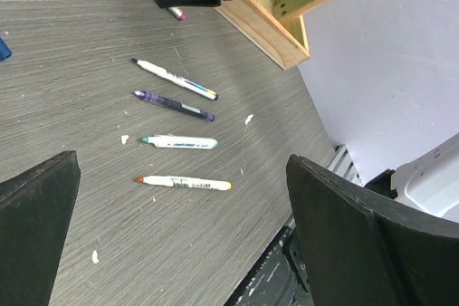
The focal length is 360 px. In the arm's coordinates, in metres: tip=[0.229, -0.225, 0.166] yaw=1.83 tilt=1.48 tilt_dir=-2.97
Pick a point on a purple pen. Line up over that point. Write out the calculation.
Purple pen: pixel (148, 96)
Where the gripper would land: (24, 227)
Offset right in the image ~ 0.086 m
Offset up in the image ~ 0.149 m
Image right, in the arm's axes = (cos(yaw), sin(yaw)) = (cos(1.83), sin(1.83)) = (-0.256, 0.967)
Image up, in the arm's axes = (-sin(yaw), cos(yaw)) = (-0.967, -0.256)
Move = offset right * image right + offset up * image up = 0.086 * (-0.256, 0.967) + 0.149 * (-0.967, -0.256) = (-0.166, 0.045) m
Target = tip + move = (0.229, -0.225) + (-0.166, 0.045) = (0.063, -0.180) m
Length of the move = sqrt((-0.166)**2 + 0.045**2) = 0.172 m
Lined up before the move (within 0.02 m)? 0.172 >= 0.02, so no
